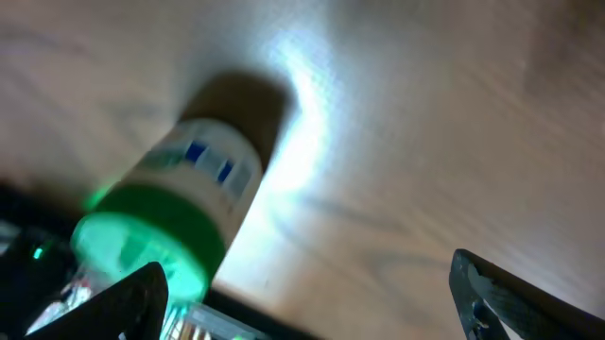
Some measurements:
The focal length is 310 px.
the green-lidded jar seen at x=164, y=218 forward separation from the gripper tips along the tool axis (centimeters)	3.7
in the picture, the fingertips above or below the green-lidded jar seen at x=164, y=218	below
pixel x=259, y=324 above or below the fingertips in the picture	below
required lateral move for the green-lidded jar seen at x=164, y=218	left
